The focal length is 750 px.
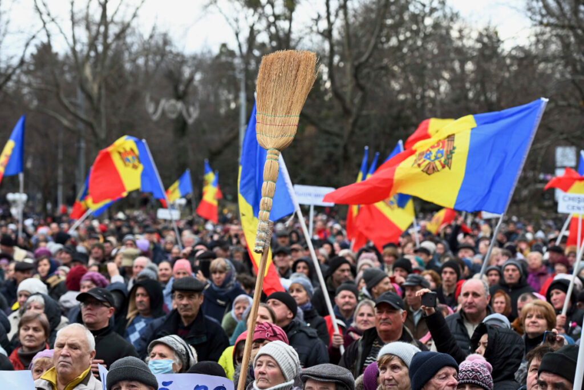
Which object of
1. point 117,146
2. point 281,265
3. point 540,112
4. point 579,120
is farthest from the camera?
point 579,120

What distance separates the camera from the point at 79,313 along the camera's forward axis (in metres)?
6.98

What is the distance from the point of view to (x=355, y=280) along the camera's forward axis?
8.88 meters

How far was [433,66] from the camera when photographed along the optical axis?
30578mm

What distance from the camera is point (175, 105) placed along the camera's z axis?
4184cm

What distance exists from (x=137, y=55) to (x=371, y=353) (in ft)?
82.9

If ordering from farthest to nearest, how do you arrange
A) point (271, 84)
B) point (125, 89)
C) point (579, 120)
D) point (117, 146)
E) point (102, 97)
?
point (125, 89) > point (102, 97) > point (579, 120) > point (117, 146) > point (271, 84)

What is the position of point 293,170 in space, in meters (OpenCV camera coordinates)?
(0.12, -1.43, 44.00)

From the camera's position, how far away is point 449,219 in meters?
14.3

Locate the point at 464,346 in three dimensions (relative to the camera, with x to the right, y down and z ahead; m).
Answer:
(1.45, 1.28, 6.36)

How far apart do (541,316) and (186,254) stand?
576cm

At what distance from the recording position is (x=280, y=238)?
1312cm

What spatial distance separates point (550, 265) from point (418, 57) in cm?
1559

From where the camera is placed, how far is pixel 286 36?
23.6 m

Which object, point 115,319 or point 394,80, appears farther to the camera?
point 394,80

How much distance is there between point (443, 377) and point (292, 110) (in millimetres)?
1791

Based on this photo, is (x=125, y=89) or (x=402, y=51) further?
(x=125, y=89)

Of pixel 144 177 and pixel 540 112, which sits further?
pixel 144 177

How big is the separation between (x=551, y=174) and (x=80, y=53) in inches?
899

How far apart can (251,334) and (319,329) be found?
2.94 meters

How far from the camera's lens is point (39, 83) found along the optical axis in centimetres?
3588

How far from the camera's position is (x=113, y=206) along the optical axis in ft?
127

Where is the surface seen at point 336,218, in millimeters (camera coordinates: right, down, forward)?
(1966, 1065, 33562)
